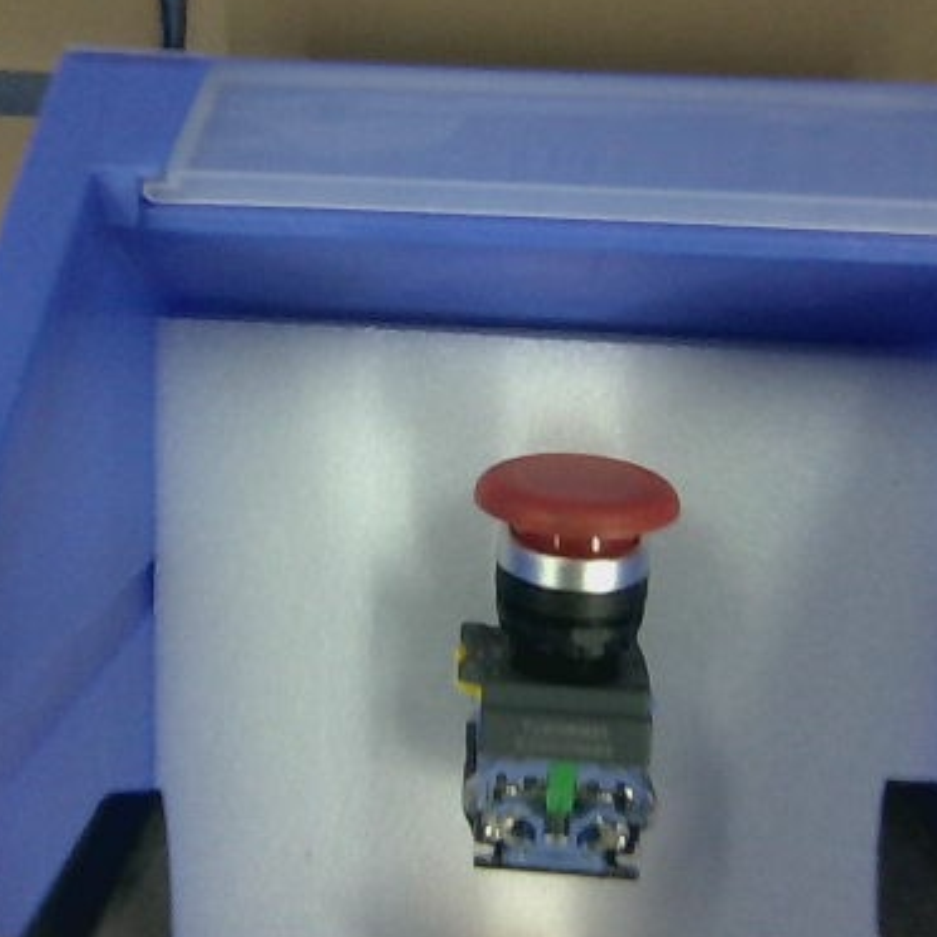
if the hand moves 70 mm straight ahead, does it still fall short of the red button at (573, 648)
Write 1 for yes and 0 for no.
0
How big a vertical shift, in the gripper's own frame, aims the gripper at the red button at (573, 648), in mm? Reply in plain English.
5 mm up in the wrist view.
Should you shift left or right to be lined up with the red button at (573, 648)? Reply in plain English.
Right!
